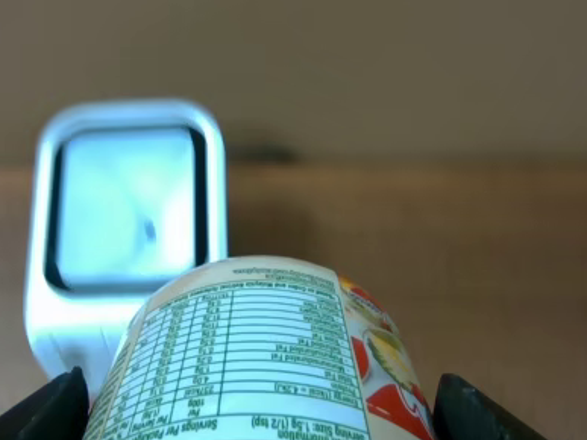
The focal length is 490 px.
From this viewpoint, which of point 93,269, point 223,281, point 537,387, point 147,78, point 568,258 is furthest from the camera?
point 568,258

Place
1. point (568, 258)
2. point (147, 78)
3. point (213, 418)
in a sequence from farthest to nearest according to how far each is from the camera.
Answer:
point (568, 258), point (147, 78), point (213, 418)

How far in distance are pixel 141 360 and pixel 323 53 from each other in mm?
225

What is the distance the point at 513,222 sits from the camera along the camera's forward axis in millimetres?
320

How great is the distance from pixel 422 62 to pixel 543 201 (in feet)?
0.43

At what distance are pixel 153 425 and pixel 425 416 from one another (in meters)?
0.04

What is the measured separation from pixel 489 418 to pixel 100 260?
7.23 inches

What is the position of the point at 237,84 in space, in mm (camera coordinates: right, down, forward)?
(-33, -79, 284)

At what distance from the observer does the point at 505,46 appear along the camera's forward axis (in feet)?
0.89

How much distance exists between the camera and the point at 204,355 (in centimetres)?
7.4

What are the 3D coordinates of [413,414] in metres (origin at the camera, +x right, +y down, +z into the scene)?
(0.018, 0.030, 0.077)

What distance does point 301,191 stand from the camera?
33.1 centimetres

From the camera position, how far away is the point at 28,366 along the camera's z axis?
9.92 inches

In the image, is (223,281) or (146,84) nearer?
(223,281)

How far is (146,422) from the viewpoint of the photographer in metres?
0.07

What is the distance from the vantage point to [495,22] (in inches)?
10.18

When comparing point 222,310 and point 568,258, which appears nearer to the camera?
point 222,310

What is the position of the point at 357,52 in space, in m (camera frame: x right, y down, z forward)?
(0.034, -0.091, 0.270)

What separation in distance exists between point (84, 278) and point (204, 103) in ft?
0.43

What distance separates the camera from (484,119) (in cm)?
31.5

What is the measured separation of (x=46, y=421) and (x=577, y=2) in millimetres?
288

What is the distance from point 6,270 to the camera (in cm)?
28.6

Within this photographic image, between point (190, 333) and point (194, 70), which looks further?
point (194, 70)
